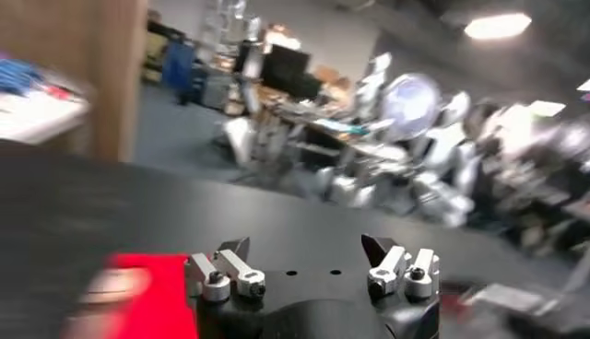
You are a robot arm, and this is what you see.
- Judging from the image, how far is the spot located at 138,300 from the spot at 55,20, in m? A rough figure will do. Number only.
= 1.22
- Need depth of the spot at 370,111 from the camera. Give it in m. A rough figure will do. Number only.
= 2.98
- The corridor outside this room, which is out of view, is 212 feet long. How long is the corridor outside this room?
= The corridor is 212 feet long.
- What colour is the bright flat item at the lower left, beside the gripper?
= It is red.
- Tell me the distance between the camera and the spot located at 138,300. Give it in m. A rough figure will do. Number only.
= 0.28
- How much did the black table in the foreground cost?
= The photo doesn't show what the table cost, so I can't tell.
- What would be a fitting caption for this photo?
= A robot gripper hovers over a dark table in a cluttered, motion-blurred workshop.
